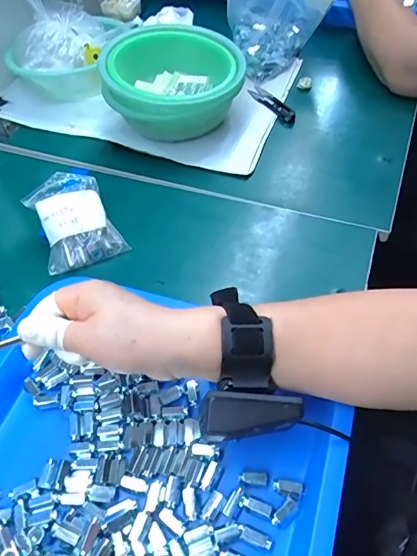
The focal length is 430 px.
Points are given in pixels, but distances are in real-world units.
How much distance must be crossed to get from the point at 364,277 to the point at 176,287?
191mm

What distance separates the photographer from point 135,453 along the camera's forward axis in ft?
1.123

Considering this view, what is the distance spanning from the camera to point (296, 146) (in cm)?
58.6

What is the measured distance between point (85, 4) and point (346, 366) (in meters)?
0.723

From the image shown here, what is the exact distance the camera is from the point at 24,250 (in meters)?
0.479

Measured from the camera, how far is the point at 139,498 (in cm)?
32.9

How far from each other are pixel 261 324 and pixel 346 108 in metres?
0.453

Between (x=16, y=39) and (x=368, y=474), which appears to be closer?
(x=368, y=474)

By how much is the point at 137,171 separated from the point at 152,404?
318 mm

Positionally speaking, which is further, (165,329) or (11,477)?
(11,477)

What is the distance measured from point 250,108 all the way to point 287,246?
0.264 meters

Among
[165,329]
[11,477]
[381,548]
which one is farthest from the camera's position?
[381,548]

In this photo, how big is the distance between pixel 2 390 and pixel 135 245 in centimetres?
19.6

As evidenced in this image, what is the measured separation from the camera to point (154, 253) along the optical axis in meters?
0.477

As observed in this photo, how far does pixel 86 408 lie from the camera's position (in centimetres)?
36.8

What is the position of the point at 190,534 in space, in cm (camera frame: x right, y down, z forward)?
(-1.3, 18.3, 30.8)

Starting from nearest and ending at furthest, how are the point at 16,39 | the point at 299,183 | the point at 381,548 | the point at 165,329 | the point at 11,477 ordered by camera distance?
the point at 165,329 < the point at 11,477 < the point at 381,548 < the point at 299,183 < the point at 16,39

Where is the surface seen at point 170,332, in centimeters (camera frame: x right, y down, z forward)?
(-2.6, 3.7, 29.1)

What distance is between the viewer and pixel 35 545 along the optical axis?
1.002 feet

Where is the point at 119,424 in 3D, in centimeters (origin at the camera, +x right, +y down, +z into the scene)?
(-7.4, 12.1, 35.7)

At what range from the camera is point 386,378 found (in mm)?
305

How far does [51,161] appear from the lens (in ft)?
1.895

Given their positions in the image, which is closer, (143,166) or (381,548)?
(381,548)
